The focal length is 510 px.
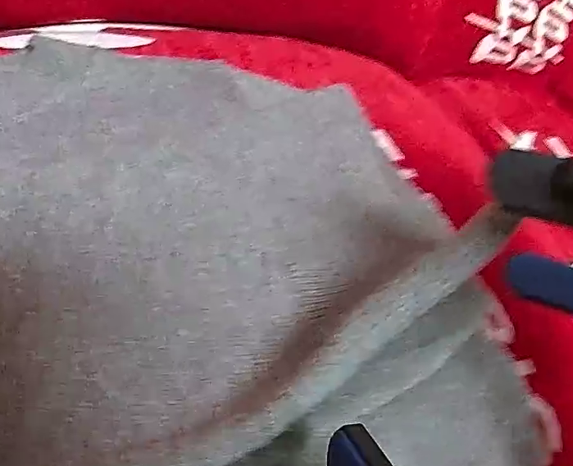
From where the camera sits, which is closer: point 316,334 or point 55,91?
point 316,334

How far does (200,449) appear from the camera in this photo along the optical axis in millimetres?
119

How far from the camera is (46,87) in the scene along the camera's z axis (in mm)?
219

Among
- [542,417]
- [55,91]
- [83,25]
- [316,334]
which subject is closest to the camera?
[316,334]

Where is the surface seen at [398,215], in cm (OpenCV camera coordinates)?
(5.3, -0.9, 23.5)

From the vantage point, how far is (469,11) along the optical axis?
456 mm

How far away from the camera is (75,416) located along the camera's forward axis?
12.2cm

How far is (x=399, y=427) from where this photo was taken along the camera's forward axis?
0.519ft

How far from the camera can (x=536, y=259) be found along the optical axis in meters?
0.187

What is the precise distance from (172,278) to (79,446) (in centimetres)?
6.7

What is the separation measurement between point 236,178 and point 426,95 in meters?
0.328

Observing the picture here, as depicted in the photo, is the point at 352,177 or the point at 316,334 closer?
the point at 316,334

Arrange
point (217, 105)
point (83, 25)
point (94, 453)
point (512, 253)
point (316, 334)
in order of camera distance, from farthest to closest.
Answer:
point (83, 25) > point (512, 253) > point (217, 105) > point (316, 334) > point (94, 453)

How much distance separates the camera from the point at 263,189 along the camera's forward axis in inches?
8.43

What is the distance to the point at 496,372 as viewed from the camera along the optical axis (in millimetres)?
184

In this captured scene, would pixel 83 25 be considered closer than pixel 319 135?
No

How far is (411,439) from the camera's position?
15.7 cm

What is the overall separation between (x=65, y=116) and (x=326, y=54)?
24.8 centimetres

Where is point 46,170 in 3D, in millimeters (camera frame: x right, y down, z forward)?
(-92, -26, 181)

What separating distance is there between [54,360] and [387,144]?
23.7cm

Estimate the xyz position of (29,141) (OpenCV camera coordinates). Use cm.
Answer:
(-10.5, -4.1, 19.0)

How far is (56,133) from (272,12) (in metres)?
0.218

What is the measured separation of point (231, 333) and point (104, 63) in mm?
166
